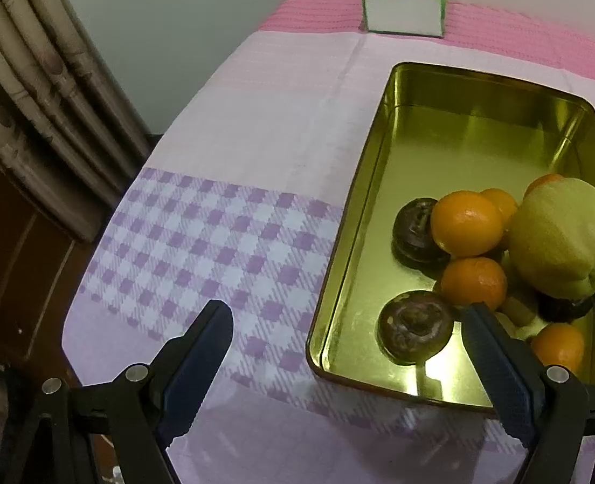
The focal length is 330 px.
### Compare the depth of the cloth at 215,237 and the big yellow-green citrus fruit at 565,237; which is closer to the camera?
the big yellow-green citrus fruit

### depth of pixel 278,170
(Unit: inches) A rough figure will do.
10 in

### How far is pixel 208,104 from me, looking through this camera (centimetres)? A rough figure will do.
32 cm

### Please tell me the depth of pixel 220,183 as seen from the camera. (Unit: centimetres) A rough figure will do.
26 cm

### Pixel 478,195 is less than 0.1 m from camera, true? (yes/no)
no

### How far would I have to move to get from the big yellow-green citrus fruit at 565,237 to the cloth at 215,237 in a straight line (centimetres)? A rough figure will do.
22 cm

